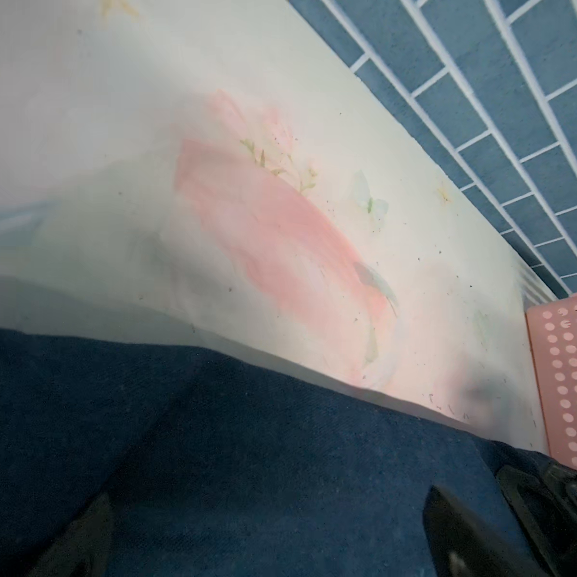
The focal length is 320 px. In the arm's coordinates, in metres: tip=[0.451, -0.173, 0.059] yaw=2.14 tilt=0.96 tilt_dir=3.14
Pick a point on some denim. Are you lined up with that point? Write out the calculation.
Denim: pixel (216, 450)
Spot straight below the gripper: (204, 483)
Offset right in the image ≈ 0.005 m
Offset up in the image ≈ 0.010 m
Image right, in the arm's axes = (cos(yaw), sin(yaw)) = (cos(2.14), sin(2.14)) = (-0.539, 0.842)
Image up, in the arm's axes = (-sin(yaw), cos(yaw)) = (-0.842, -0.539)
Move = offset right × image right + offset up × image up = 0.005 × (-0.539, 0.842) + 0.010 × (-0.842, -0.539) = (-0.011, -0.001) m
New position = tip + move = (0.451, -0.173) + (-0.011, -0.001) = (0.440, -0.174) m
Length of the move = √((-0.011)² + (-0.001)²) = 0.011 m
Lined up (within 0.02 m)? 0.011 < 0.02, so yes
